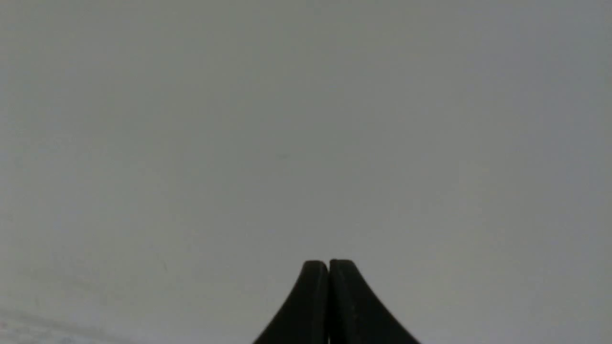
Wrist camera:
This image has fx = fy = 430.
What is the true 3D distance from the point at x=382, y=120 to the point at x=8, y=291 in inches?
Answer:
20.6
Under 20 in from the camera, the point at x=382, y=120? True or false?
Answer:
True
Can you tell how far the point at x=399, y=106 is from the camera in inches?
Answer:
14.0
